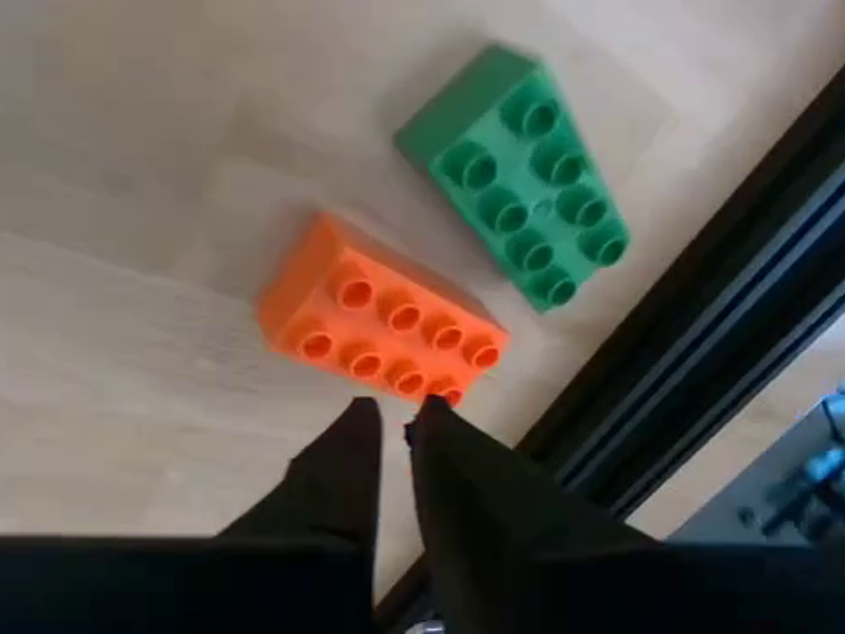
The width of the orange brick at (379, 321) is 3.2cm.
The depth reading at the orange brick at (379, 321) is 14.2cm.
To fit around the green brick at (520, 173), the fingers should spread 3.1cm.
